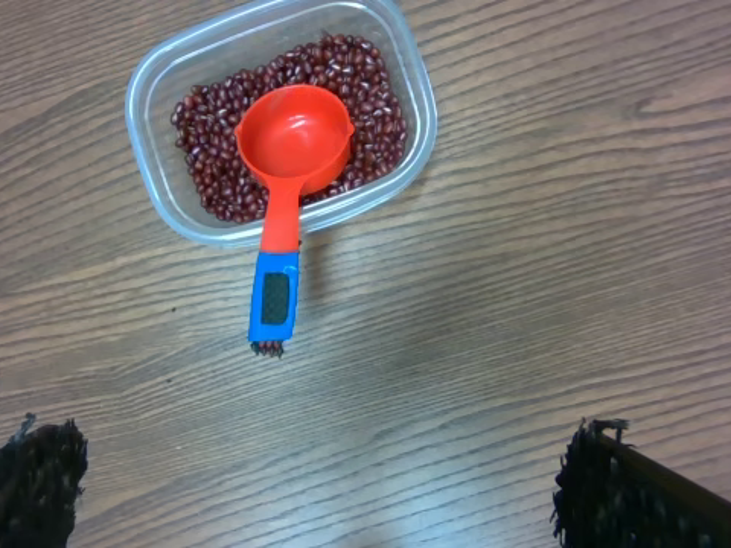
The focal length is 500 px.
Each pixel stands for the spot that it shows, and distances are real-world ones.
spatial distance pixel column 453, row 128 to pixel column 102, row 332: 0.28 meters
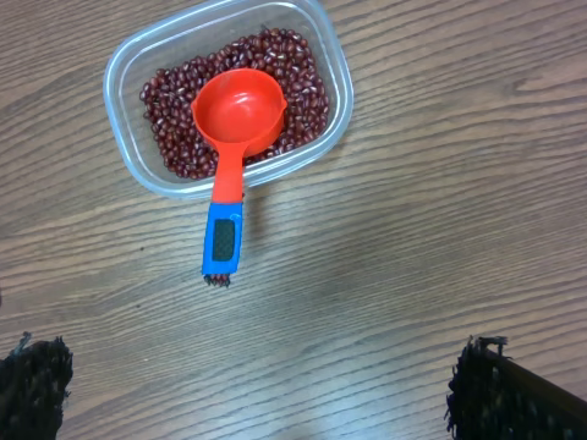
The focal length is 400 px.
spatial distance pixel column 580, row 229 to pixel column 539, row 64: 0.14 meters
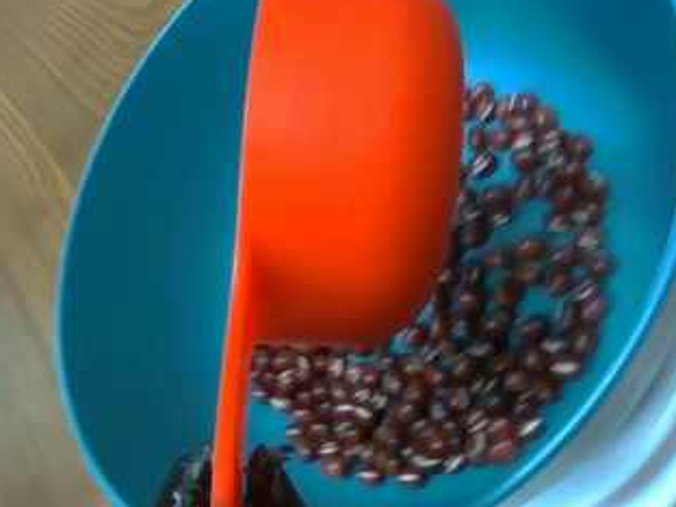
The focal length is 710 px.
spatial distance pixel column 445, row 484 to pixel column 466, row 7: 0.13 meters
